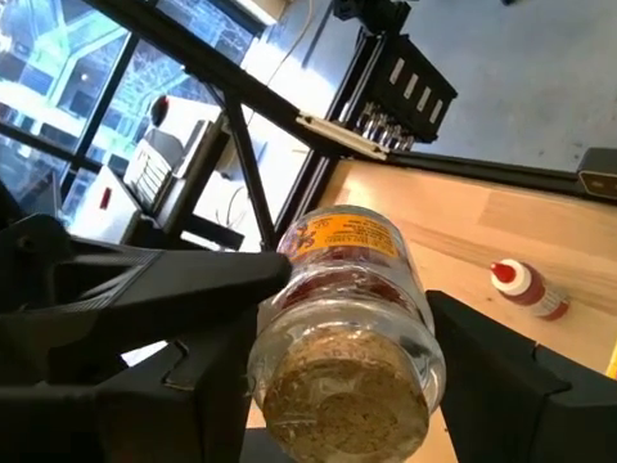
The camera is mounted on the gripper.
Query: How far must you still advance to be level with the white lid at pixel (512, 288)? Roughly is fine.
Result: About 21 cm
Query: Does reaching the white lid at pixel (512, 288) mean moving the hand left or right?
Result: Right
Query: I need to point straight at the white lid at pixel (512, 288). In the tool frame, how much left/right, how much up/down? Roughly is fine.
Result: Right 16 cm; down 10 cm
